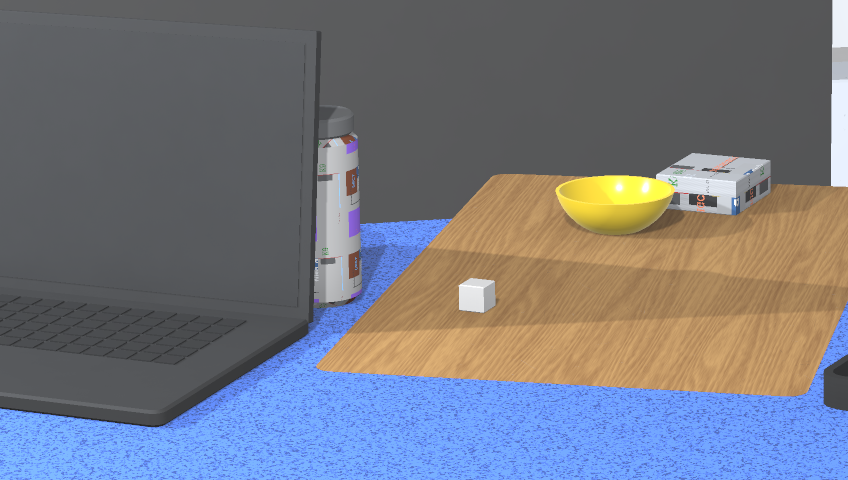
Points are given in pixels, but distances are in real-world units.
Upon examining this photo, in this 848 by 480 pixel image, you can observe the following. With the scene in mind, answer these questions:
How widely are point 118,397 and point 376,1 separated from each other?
835 millimetres

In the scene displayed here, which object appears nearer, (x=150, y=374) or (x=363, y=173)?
(x=150, y=374)

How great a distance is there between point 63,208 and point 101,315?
0.101 metres

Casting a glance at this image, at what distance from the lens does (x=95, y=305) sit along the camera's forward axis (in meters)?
2.388

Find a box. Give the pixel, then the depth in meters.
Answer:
(717, 183), 2.642 meters

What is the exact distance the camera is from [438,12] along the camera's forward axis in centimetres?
294.1

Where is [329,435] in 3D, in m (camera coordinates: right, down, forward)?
(-0.062, 0.129, 2.127)

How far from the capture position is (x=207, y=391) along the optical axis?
2.205 m

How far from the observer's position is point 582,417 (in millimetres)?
2150

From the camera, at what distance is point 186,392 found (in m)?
2.184

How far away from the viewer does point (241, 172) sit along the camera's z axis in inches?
92.59

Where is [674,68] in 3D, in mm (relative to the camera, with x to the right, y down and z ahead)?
(232, -159, 2986)

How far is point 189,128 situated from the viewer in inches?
93.11

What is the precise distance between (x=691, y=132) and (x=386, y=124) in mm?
287

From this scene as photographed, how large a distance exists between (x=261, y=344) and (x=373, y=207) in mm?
704

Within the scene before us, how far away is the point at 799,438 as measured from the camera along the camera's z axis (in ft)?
6.885

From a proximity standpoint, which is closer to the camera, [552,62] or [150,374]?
[150,374]

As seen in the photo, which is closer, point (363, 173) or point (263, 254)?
point (263, 254)
